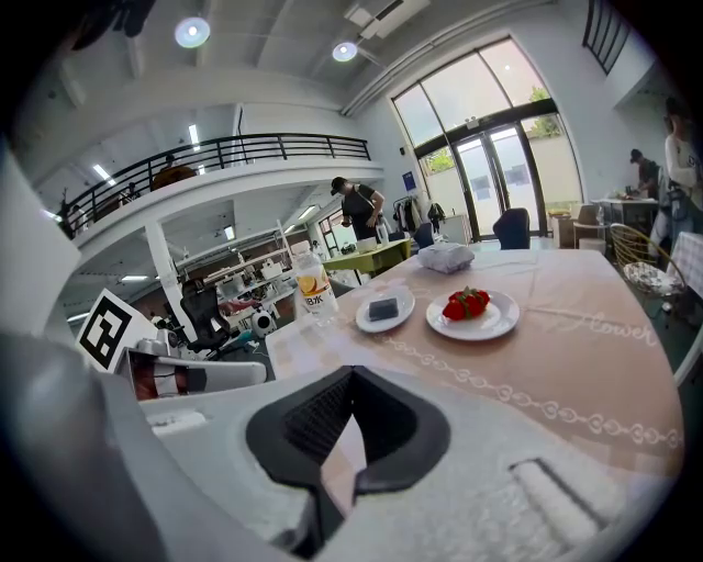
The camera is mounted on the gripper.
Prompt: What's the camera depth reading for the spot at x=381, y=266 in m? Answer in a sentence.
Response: The distance between the camera and the spot at x=381, y=266 comes out to 1.65 m.

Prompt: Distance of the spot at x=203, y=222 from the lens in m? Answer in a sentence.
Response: From the viewpoint of this photo, the spot at x=203, y=222 is 2.75 m away.

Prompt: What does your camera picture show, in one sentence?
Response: It shows a wide fisheye view past a black-jawed gripper to a cloth-covered table with two white plates and a bottle, in a large workshop-like room with people in the background.

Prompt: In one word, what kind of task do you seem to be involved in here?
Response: Manipulation

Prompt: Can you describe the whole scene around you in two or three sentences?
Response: My gripper is held over a table with a pale pinkish-brown cloth, on which there are a bottle, a plate with a dark grey block, a plate with something red and green, and a pack of tissues. Behind it is a bright, high-ceilinged room with a railed balcony, tall glass doors and a cluttered work area. A few people are in the background, including one in dark clothes and a cap near a green table.

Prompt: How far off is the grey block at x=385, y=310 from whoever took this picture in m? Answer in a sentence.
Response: The camera sees the grey block at x=385, y=310 at a depth of 0.32 m.

